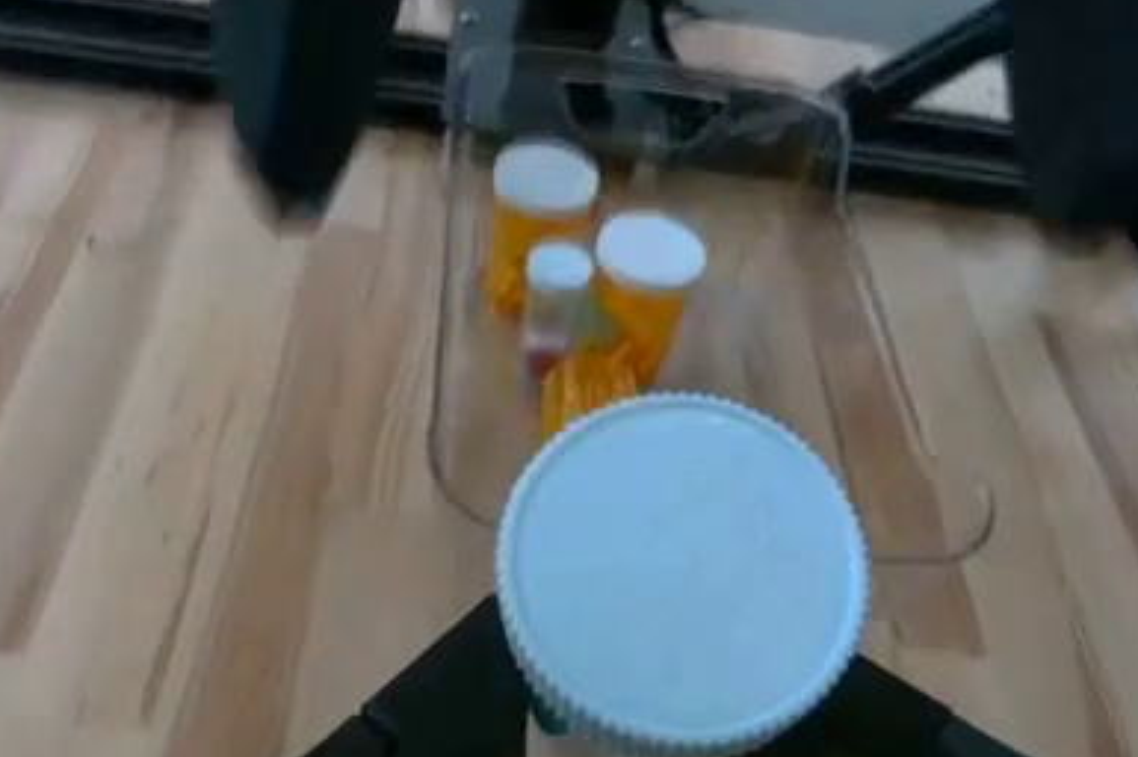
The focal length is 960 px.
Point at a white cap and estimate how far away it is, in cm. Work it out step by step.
Location: (681, 572)
Opposite edges: (622, 400), (740, 753)
Apparent size = √((740 − 622)² + (753 − 400)²) = 372 px
Actual size ≈ 2.8 cm
Depth = focal length × actual size / apparent size = 960 × 2.8 / 372 = 7.2 cm
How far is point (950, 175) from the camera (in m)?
0.568
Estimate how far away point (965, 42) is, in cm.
50.4
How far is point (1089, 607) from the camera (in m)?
0.402
